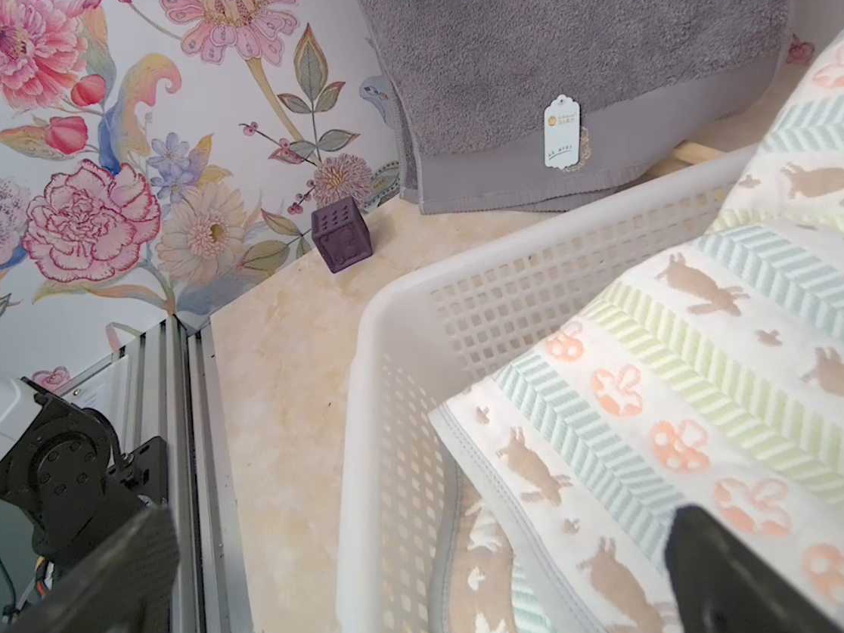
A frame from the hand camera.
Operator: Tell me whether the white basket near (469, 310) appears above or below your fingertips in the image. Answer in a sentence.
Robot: In the image, the white basket near (469, 310) is above the fingertips.
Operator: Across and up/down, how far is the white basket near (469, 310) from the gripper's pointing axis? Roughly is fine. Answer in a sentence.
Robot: The alignment correction needed for the white basket near (469, 310) in the tool frame is 0.03 m to the right and 0.11 m down.
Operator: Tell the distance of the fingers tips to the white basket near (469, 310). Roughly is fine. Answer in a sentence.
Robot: The distance from the fingertips to the white basket near (469, 310) is 0.28 m.
